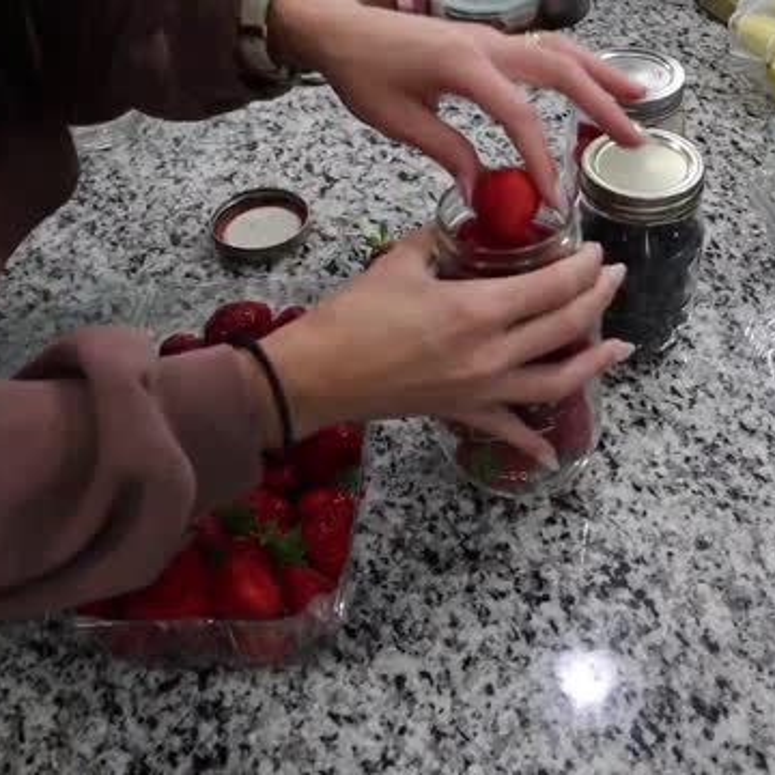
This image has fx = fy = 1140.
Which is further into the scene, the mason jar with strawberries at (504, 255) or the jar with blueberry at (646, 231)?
jar with blueberry

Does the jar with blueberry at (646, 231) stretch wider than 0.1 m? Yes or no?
no

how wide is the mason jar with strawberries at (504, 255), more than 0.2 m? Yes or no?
no

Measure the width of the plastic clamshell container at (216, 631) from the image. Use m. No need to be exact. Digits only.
0.16

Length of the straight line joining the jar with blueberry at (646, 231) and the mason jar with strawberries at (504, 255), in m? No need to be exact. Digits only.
0.13

